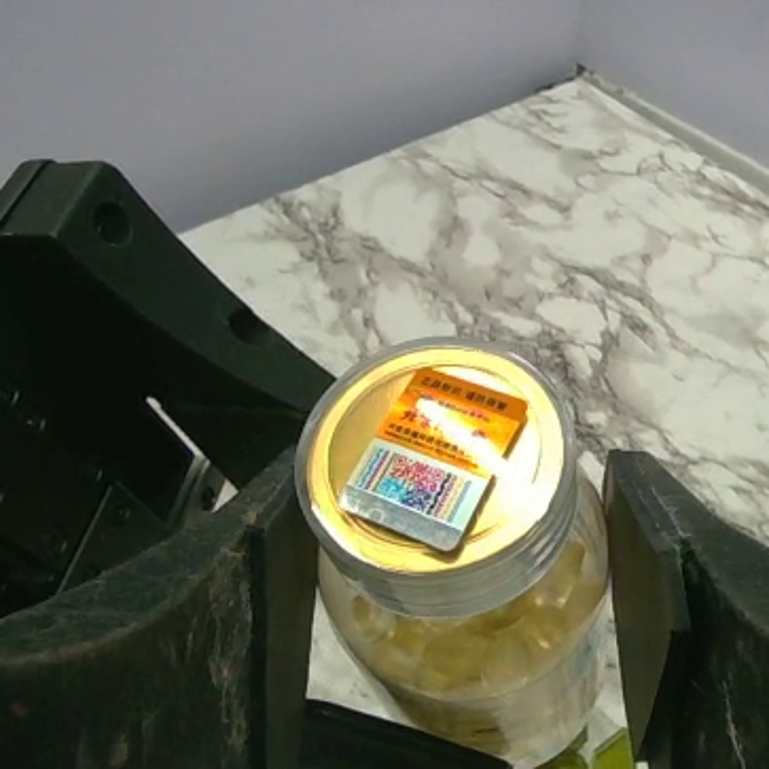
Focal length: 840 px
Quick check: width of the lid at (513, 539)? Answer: Roughly 1.5 inches.
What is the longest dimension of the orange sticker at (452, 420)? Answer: Roughly 0.7 inches.
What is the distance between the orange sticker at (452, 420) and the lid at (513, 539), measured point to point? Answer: Roughly 0.8 inches.
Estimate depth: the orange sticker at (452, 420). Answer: Roughly 4.7 inches.
